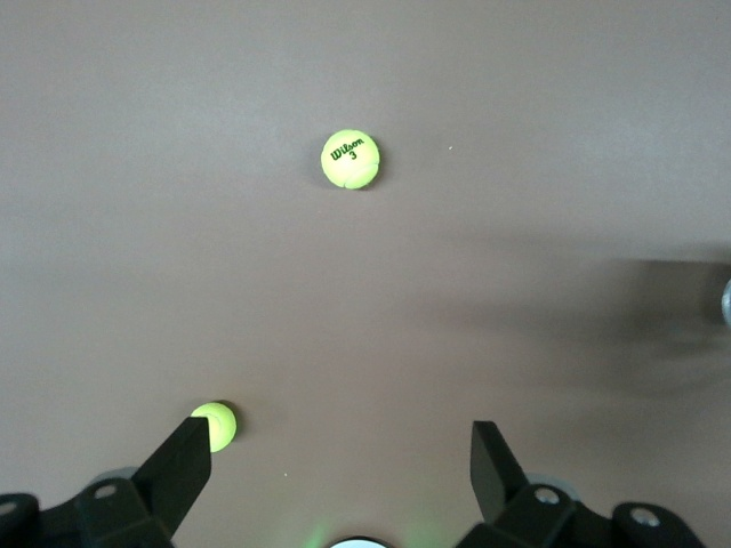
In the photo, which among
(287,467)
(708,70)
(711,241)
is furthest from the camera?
(287,467)

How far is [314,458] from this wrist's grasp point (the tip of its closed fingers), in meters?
0.55

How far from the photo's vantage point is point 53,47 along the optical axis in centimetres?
55.3

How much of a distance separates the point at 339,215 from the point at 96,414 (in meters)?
0.49

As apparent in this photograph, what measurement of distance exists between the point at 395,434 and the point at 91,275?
1.605 feet

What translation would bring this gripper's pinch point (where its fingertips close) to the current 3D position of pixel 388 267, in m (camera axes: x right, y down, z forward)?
(0.037, -0.077, 0.423)

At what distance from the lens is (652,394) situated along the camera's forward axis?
0.60 metres

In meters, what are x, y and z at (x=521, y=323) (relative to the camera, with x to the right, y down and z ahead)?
(0.204, 0.060, 0.592)

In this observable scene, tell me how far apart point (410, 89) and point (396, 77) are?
22mm

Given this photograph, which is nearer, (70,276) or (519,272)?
(519,272)

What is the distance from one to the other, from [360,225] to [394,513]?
443mm

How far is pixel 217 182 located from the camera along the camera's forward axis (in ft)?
1.90

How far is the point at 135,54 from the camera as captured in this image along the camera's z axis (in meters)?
0.55

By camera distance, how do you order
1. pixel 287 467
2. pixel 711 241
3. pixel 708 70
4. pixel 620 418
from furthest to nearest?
pixel 287 467, pixel 620 418, pixel 711 241, pixel 708 70

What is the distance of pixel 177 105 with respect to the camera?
0.56m

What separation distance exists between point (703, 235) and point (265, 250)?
56.0cm

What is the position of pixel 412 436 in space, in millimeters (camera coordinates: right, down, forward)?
(64, 230, 643)

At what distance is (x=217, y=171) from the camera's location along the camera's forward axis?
574mm

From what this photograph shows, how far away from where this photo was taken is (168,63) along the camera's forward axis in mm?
548

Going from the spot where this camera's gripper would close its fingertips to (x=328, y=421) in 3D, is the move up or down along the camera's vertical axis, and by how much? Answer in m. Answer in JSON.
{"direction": "down", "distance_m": 0.147}

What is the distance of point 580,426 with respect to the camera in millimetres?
619

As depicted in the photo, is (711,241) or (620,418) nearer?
(711,241)

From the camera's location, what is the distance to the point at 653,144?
1.736 feet

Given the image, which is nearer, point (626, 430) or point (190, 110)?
point (190, 110)

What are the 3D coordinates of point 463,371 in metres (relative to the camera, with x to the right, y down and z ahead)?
(0.130, 0.128, 0.613)

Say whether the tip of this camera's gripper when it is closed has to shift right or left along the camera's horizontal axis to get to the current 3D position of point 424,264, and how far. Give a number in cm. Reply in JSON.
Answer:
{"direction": "right", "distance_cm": 8.3}

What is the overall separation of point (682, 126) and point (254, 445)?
71.3 cm
